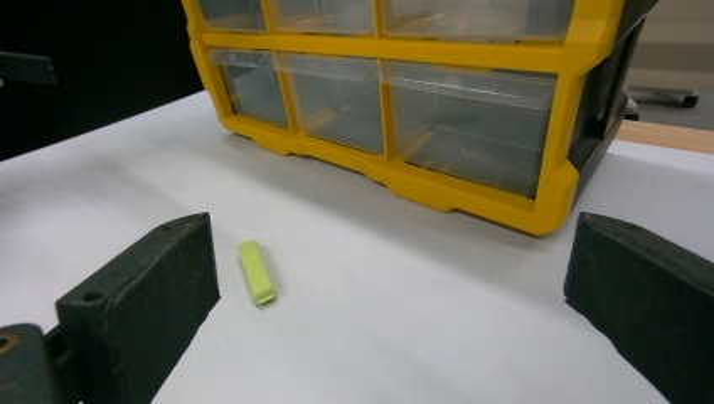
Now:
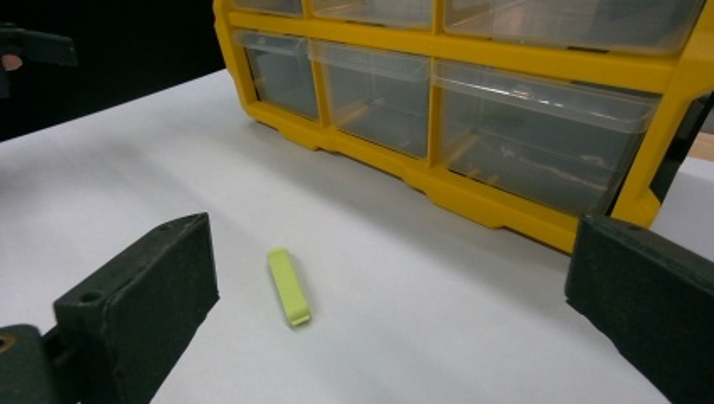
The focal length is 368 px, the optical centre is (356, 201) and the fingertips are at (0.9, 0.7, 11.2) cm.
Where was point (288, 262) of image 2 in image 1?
[257, 252]
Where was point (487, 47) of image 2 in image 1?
[421, 46]
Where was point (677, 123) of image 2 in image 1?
[578, 99]
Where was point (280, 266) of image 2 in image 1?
[249, 255]
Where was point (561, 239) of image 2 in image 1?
[504, 215]
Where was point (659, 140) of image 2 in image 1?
[562, 113]
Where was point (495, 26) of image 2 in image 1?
[435, 29]
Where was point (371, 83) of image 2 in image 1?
[337, 91]
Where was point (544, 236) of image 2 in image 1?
[491, 214]
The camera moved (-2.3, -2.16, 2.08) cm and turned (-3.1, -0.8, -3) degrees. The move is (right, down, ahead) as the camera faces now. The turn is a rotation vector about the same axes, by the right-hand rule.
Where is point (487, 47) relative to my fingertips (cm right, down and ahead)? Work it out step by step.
Match in image 1: (421, 46)
Lens distortion: small
With the camera's turn undone = (421, 46) rotated by (3.1, 0.8, 3) degrees = (437, 25)
Shift in x = 437 − 487 = -50 px
Pixels from centre = 437 − 356 = 81 px
Depth = (focal length × move right − pixels from centre × move ahead) ÷ shift = (368 × (-2.3) − 81 × 2.08) ÷ (-50) = (-846.4 − 168.48) ÷ (-50) = -1014.88 ÷ (-50) = 20.3 cm
Right of the camera = (x − centre x) × depth ÷ focal length = (487 − 356) × 20.3 ÷ 368 = 7.2 cm
Down from the camera = (y − centre y) × depth ÷ focal length = (47 − 201) × 20.3 ÷ 368 = -8.5 cm
Offset = (right, down, depth) − fingertips = (7.2, -8.5, 20.3) − (0.9, 0.7, 11.2) = (6.3, -9.2, 9.1) cm
Is that point where the fingertips would close? no
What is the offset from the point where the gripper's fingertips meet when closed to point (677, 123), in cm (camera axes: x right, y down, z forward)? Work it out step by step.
Match in image 1: (578, 99)
Lens distortion: small
With the camera's turn undone = (578, 99) rotated by (3.1, 0.8, 3) degrees = (594, 89)
Shift in x = 594 − 677 = -83 px
Pixels from centre = 594 − 356 = 238 px
Depth = (focal length × move right − pixels from centre × move ahead) ÷ shift = (368 × (-2.3) − 238 × 2.08) ÷ (-83) = (-846.4 − 495.04) ÷ (-83) = -1341.44 ÷ (-83) = 16.2 cm
Right of the camera ≈ 14.3 cm
Down from the camera ≈ -3.5 cm
Offset = (right, down, depth) − fingertips = (14.3, -3.5, 16.2) − (0.9, 0.7, 11.2) = (13.4, -4.2, 5.0) cm
Is that point where the fingertips would close? no
